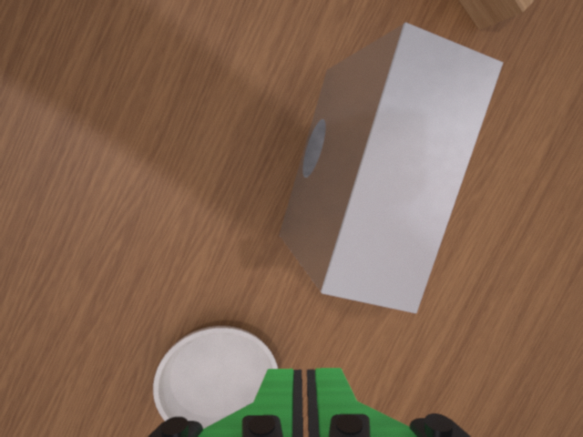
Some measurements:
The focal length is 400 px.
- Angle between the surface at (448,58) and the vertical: 90°
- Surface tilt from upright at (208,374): 90°
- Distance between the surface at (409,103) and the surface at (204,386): 24.1 cm
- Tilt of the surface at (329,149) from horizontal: 90°
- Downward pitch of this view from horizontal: 74°
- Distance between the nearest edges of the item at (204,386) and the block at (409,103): 7.0 cm
